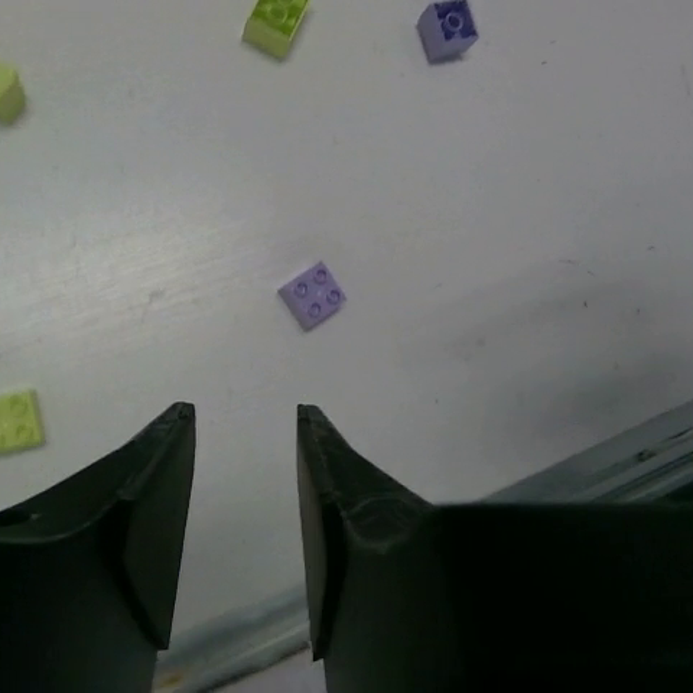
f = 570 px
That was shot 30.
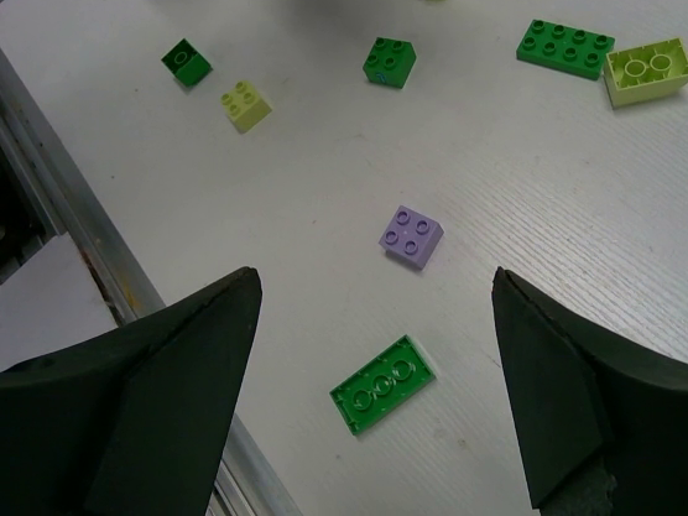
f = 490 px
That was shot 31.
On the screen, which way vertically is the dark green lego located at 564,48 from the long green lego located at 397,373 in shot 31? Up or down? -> up
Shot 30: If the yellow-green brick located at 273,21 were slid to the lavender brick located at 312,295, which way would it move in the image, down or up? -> down
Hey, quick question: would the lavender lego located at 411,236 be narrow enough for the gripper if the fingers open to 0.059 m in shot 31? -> Yes
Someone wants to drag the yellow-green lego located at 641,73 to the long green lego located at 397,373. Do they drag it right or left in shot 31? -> left
